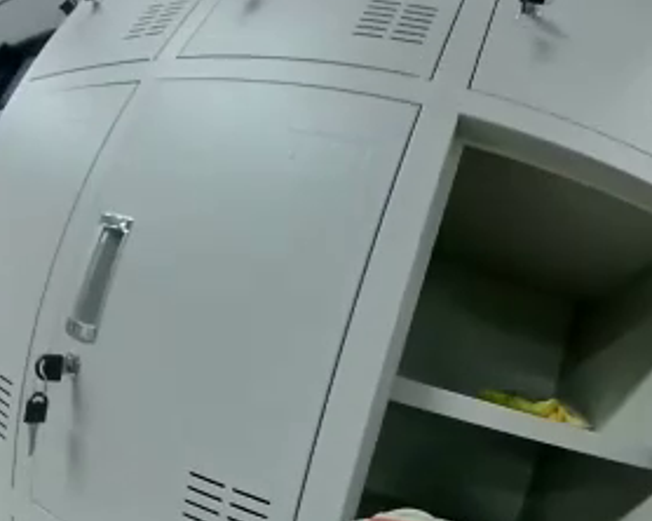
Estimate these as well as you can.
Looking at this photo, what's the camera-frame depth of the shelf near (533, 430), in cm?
23

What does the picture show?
It shows a tilted view of pale grey metal lockers with a keyed door on the left and an open compartment on the right holding a yellow-green item.

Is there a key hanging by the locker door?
Yes, a key hangs from the lock on the locker door.

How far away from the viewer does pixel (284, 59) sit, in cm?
33

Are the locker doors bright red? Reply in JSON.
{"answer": "no"}

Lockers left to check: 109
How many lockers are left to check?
There are 109 lockers left to check.

